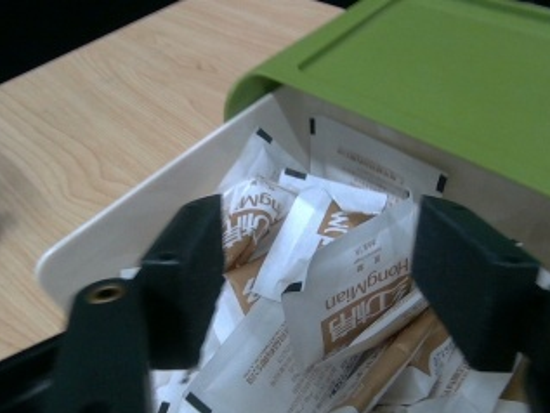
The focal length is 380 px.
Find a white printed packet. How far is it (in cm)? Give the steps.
Location: (354, 281)
Edges: (333, 243), (388, 335)
Size in the image = √((388 − 333)² + (335 − 243)²) = 107 px
Actual size ≈ 3.5 cm
Depth = focal length × actual size / size in the image = 380 × 3.5 / 107 = 12.4 cm
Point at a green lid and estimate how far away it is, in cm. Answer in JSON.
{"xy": [510, 82], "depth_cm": 14.3}
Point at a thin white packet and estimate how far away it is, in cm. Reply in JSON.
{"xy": [354, 160], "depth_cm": 17.7}
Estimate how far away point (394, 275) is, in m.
0.129
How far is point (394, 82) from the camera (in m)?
0.144
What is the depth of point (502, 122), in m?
0.127
